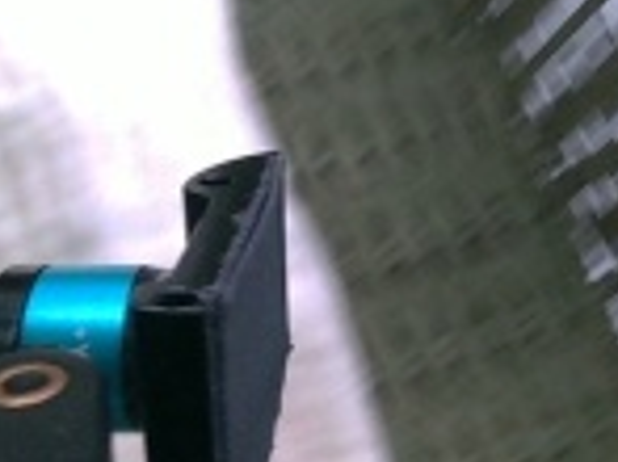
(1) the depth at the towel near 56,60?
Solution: 19.9 cm
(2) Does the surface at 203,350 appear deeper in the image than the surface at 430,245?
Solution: No
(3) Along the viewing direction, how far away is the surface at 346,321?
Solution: 19.7 cm
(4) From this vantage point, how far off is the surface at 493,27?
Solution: 21.5 cm
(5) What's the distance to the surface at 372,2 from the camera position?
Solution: 22.1 cm
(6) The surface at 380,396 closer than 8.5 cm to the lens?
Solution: No
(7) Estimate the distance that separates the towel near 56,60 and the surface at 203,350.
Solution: 14.0 cm
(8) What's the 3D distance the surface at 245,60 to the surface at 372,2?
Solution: 3.6 cm
